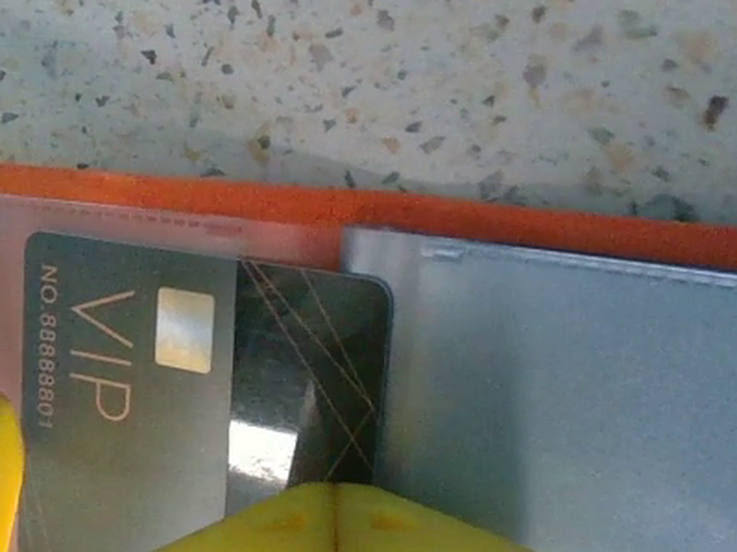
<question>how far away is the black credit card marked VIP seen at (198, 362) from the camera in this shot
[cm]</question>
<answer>The black credit card marked VIP seen at (198, 362) sits about 9.7 centimetres away.</answer>
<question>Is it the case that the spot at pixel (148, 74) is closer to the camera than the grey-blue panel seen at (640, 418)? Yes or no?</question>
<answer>no</answer>
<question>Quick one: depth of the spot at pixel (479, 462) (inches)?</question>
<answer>Roughly 3.5 inches from the viewpoint.</answer>
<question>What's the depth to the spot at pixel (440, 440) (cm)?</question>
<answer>The spot at pixel (440, 440) sits about 9.0 centimetres away.</answer>
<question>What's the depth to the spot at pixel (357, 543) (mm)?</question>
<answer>I'd estimate 74 millimetres.</answer>
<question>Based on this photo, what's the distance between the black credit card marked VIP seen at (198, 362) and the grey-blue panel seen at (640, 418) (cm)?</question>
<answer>~5.5 centimetres</answer>
